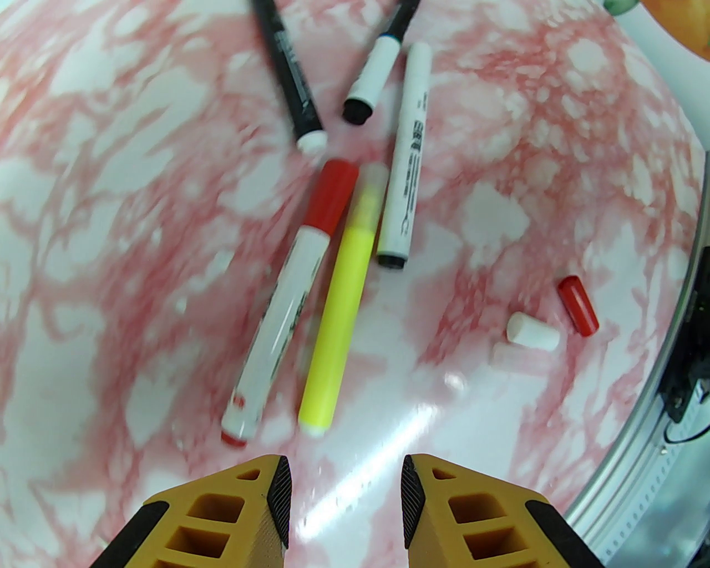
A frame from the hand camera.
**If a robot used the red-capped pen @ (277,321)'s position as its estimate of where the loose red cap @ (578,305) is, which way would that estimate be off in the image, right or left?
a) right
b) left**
b

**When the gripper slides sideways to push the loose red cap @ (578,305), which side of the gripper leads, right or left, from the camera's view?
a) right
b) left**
a

